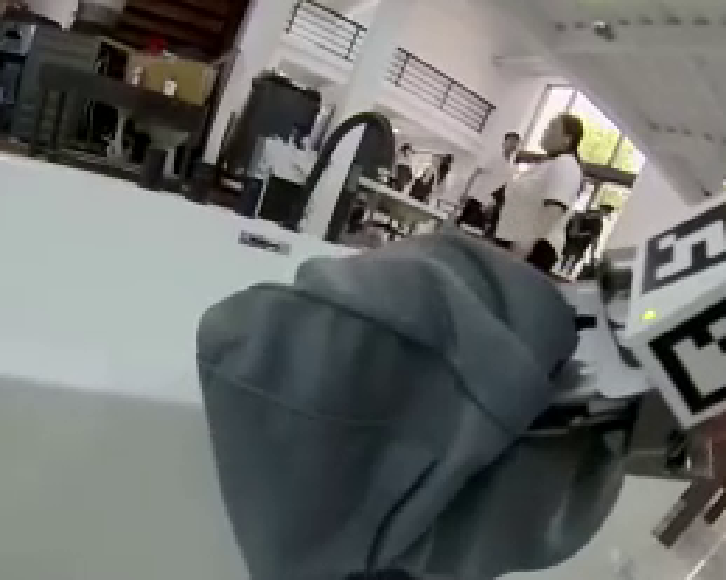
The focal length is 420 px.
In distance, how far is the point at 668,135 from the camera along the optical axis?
424.7cm

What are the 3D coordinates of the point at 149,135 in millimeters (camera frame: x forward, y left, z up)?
(2984, 1579, 1201)

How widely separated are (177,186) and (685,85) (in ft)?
14.245

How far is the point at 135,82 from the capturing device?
2.555 metres

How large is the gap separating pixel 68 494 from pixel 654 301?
32.9cm

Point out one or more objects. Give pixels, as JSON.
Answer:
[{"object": "cloth", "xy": [382, 402]}]

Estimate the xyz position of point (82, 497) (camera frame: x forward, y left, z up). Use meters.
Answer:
(0.205, 0.170, -0.118)

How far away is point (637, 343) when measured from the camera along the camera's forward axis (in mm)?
160

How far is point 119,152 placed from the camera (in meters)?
2.600

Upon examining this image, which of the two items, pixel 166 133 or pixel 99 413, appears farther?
pixel 166 133

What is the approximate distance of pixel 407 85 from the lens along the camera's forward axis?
26.013ft

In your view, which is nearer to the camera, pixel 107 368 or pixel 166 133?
pixel 107 368

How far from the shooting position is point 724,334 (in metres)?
0.146

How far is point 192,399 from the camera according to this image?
0.717 ft

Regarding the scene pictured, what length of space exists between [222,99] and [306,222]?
1160 millimetres

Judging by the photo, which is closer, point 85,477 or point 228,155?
point 85,477

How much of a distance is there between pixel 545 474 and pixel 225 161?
3.491 m

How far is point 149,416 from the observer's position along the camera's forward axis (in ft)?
0.679
